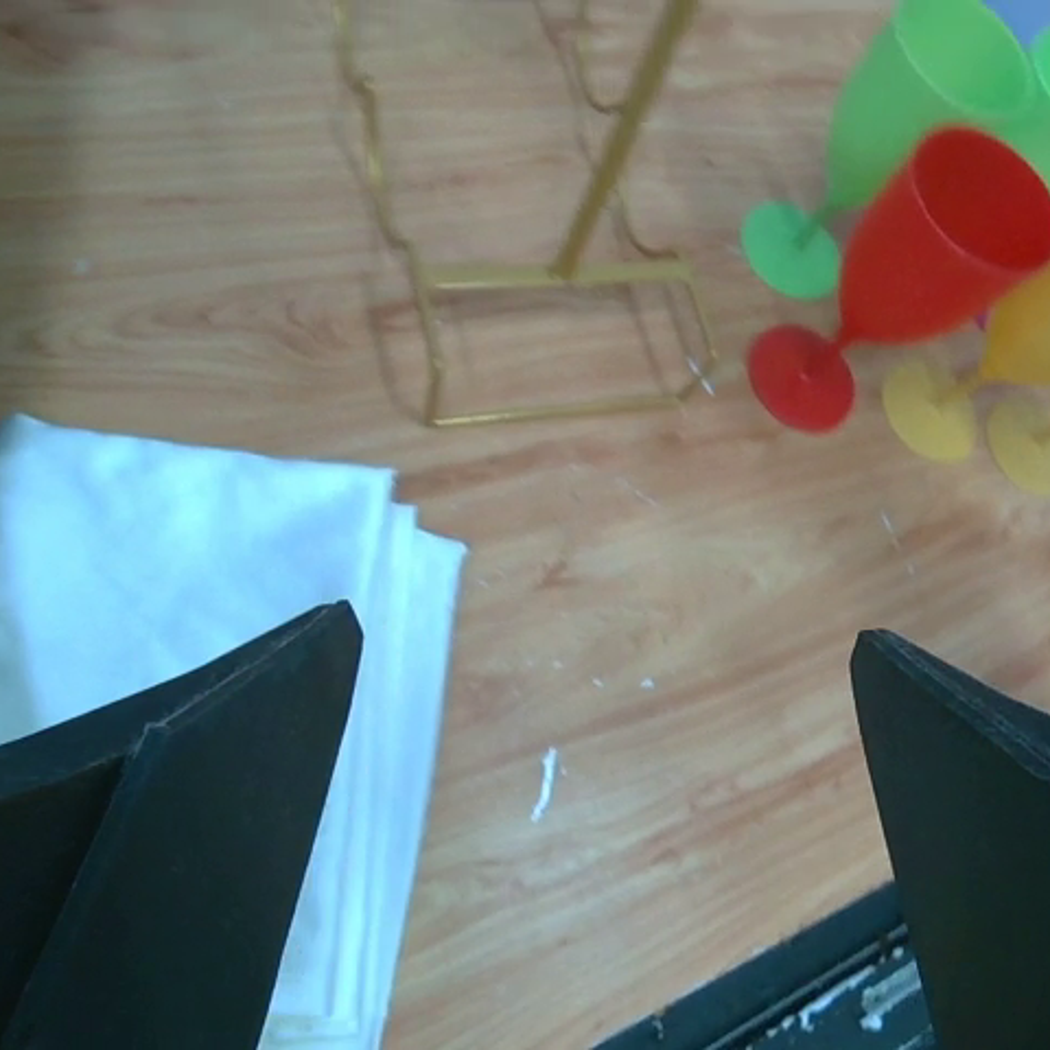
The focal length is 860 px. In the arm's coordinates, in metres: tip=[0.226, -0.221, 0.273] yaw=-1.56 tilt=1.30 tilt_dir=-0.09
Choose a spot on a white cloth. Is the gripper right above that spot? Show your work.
White cloth: at (108, 558)
Going straight down, the gripper lands at: (405, 791)
Offset right in the picture ~ -0.132 m
Offset up in the picture ~ 0.083 m
Picture right, in the arm's axes = (cos(yaw), sin(yaw)) = (cos(-1.56), sin(-1.56)) = (0.011, -1.000)
Picture up, in the arm's axes = (-sin(yaw), cos(yaw)) = (1.000, 0.011)
Move = offset right * picture right + offset up * picture up = -0.132 * (0.011, -1.000) + 0.083 * (1.000, 0.011) = (0.082, 0.133) m
Goal = tip + move = (0.226, -0.221) + (0.082, 0.133) = (0.308, -0.088) m
Length of the move = sqrt(0.082**2 + 0.133**2) = 0.156 m
Lined up (within 0.02 m)? 0.156 >= 0.02, so no
